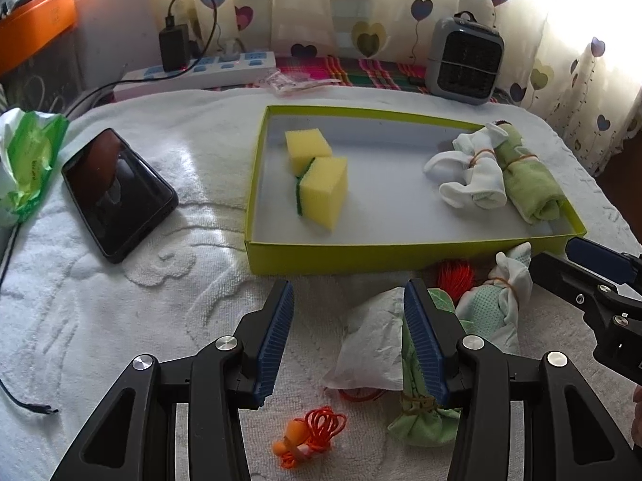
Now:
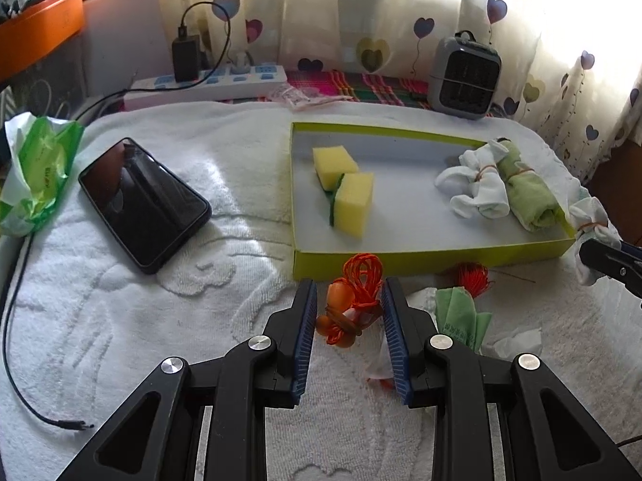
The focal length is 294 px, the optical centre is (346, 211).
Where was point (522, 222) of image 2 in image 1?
[522, 213]
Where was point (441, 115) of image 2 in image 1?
[440, 99]
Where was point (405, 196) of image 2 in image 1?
[388, 183]
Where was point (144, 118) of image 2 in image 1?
[128, 108]
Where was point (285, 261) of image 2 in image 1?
[246, 253]
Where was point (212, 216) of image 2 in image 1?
[180, 205]
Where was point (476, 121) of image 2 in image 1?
[478, 107]
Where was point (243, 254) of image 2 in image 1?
[206, 244]
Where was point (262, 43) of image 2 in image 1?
[254, 31]
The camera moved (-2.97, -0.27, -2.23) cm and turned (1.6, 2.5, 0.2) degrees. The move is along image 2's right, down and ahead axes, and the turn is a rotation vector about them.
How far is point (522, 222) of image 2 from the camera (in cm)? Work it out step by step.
Same point in image 1: (522, 213)
Lens distortion: too large to triangulate
Depth by eye ≈ 25.7 cm
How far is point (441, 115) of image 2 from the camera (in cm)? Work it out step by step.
Same point in image 1: (440, 99)
Lens distortion: too large to triangulate
Depth by eye ≈ 43.5 cm
